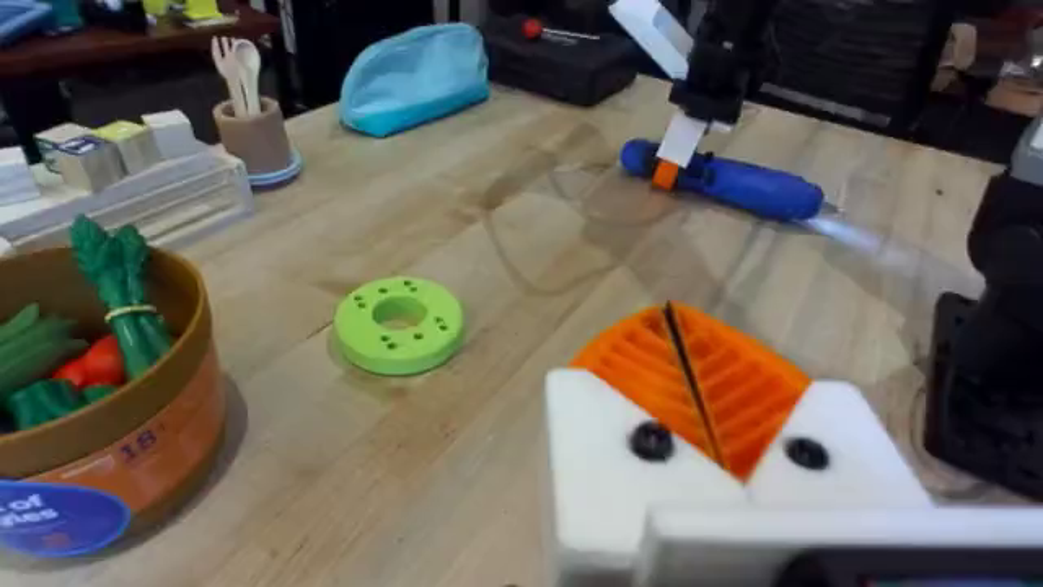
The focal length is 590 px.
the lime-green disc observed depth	43.1 cm
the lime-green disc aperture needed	8.6 cm
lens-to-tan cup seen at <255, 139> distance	54.5 cm
